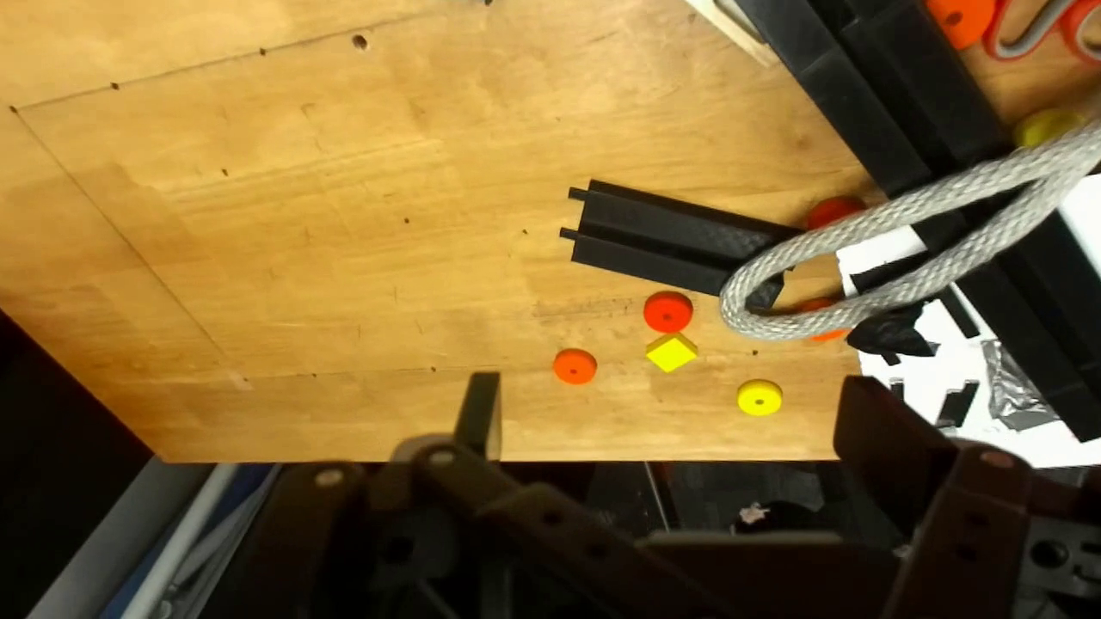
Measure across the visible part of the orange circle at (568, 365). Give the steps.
Physical size ~ 3.8 cm
Edges: (553, 363), (596, 370)
Size in the image = sqrt((596 - 553)**2 + (370 - 363)**2) = 44 px
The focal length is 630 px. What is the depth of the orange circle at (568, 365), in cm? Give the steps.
Distance from the camera = focal length * physical size / size in the image = 630 * 3.8 / 44 = 54.4 cm
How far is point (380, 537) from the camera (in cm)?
11.1
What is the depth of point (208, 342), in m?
0.65
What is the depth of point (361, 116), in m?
0.43
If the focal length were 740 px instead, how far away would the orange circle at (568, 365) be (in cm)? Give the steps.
Distance from the camera = focal length * physical size / size in the image = 740 * 3.8 / 44 = 63.9 cm
